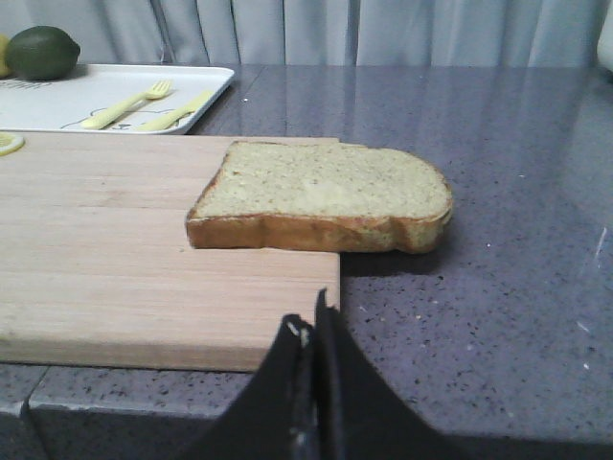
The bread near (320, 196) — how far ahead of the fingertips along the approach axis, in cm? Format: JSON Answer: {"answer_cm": 15.4}
